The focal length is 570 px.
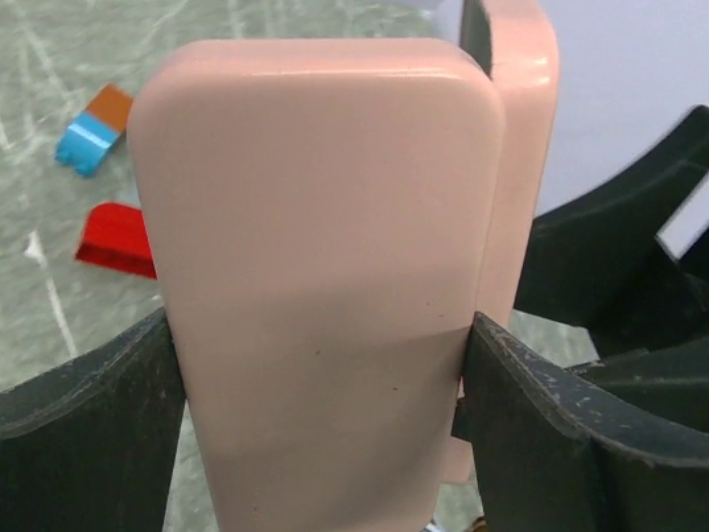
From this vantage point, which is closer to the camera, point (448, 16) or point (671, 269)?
point (671, 269)

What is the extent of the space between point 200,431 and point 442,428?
0.062 meters

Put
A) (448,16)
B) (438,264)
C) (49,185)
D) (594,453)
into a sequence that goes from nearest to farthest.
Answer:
(594,453)
(438,264)
(49,185)
(448,16)

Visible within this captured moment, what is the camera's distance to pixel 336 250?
0.112 meters

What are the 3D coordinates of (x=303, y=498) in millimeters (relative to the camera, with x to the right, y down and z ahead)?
(-14, 64, 159)

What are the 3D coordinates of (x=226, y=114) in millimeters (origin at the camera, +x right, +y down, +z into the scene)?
(-21, -25, 93)

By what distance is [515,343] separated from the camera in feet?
0.384

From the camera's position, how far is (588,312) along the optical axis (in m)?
0.241

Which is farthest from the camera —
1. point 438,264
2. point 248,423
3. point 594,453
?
point 248,423

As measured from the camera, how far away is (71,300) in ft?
1.332

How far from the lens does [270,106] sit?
0.308ft

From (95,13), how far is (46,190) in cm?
19.5

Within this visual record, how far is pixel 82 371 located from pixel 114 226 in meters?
0.341

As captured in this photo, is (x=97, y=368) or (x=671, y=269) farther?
(x=671, y=269)

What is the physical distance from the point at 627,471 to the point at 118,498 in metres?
0.083

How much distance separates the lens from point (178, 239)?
4.20 inches

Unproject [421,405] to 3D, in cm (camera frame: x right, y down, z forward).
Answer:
(1.7, 3.5, 14.3)

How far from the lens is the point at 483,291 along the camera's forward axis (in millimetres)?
138

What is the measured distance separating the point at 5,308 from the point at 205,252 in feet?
1.120

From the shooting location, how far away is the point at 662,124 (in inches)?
26.25

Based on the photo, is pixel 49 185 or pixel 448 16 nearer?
pixel 49 185

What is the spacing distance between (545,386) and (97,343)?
14.91 inches

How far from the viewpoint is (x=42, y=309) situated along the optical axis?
0.394 meters
